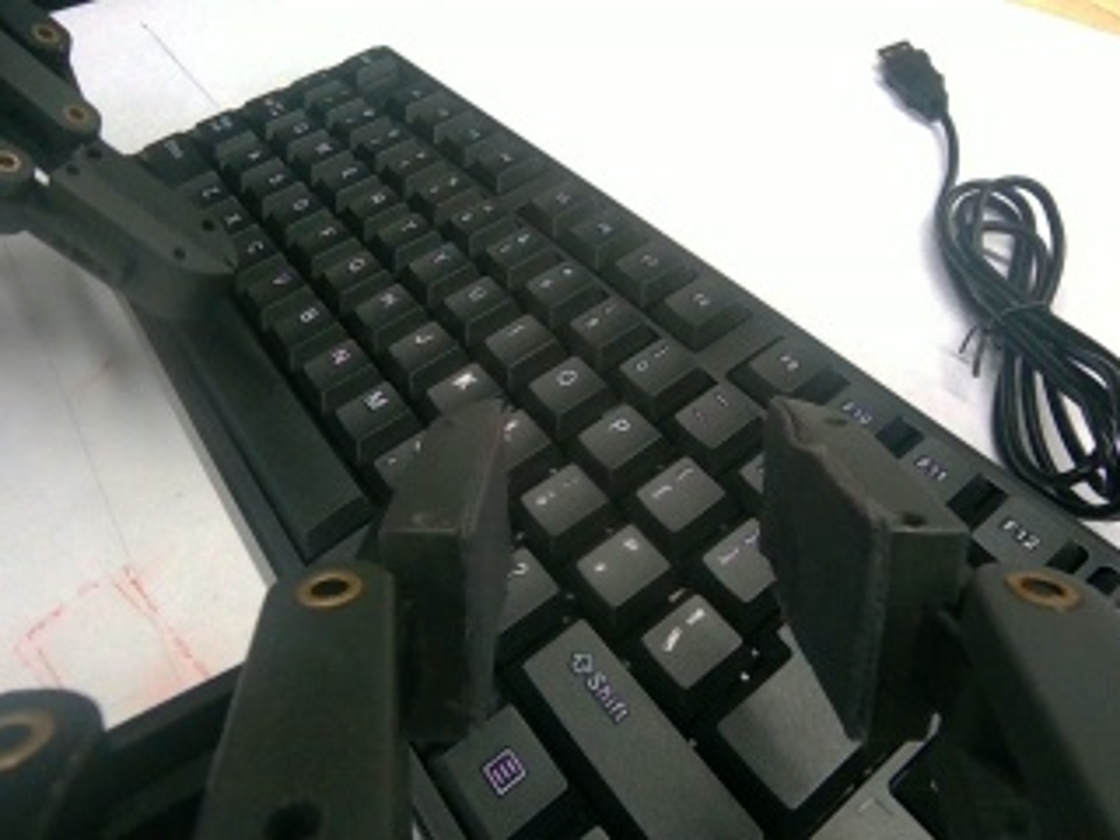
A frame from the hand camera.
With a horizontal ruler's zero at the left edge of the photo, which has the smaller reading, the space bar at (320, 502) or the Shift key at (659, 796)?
the space bar
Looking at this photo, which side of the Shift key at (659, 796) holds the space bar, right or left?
left
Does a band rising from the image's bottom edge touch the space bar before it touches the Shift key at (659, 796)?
no
